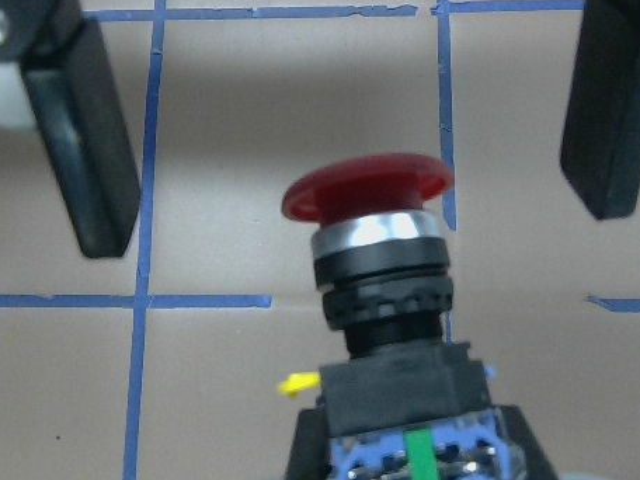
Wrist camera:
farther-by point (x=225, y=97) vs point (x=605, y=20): 418 millimeters
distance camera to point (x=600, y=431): 463 millimeters
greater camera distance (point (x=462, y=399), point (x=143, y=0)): point (x=143, y=0)
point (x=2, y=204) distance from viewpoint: 540 millimeters
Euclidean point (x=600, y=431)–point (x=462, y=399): 379 millimeters
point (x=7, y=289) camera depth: 528 millimeters
